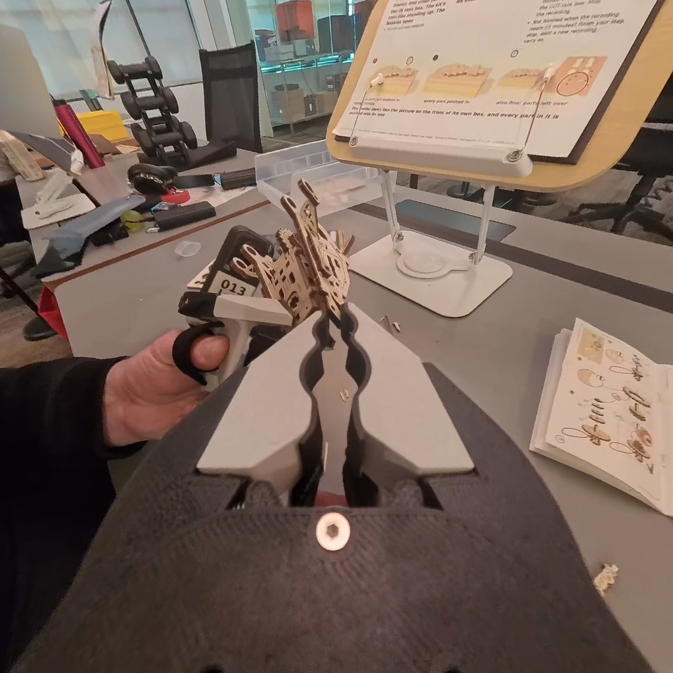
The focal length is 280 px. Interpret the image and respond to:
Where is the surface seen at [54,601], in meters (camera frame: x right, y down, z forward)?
(-0.197, 0.186, 0.198)

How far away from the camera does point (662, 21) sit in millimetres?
230

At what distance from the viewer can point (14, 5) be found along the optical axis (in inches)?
113.83

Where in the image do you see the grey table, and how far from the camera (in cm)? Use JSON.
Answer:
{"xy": [491, 364], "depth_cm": 31.5}

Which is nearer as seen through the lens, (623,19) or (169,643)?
(169,643)

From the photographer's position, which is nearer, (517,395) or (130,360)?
(130,360)

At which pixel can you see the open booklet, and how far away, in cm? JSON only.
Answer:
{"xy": [611, 408], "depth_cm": 24.8}

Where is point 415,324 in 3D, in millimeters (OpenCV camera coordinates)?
(104, -16, 371)

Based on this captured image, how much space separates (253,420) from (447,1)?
50.1 cm

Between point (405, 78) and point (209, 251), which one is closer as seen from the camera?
point (405, 78)

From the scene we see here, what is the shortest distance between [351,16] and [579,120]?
6108 millimetres

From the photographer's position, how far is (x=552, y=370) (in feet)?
0.954

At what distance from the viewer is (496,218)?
1.844 ft

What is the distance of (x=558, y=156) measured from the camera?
252 mm

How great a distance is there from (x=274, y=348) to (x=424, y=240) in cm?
48.7

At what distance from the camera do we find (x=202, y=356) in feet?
0.582

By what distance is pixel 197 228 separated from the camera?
650 millimetres

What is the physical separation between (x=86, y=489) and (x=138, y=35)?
5.562 m

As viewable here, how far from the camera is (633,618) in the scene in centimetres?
17.2
